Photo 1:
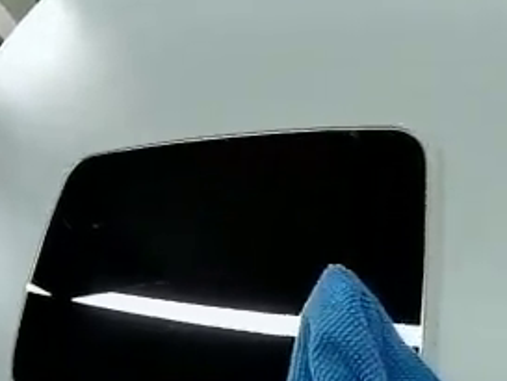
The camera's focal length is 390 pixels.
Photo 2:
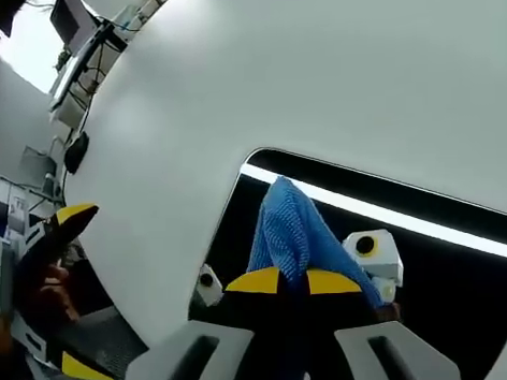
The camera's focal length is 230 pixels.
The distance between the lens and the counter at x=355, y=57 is 0.152 m.
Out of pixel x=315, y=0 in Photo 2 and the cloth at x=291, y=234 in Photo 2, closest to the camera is the cloth at x=291, y=234 in Photo 2.
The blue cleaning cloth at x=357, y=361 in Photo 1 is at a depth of 0.095 m.
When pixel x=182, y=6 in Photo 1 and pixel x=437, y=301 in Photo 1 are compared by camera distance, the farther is pixel x=182, y=6 in Photo 1.
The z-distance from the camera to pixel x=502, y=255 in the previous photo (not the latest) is 0.126 m.
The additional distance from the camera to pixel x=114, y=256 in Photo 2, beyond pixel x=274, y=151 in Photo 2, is 0.072 m.
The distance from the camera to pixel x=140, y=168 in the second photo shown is 0.242 m.
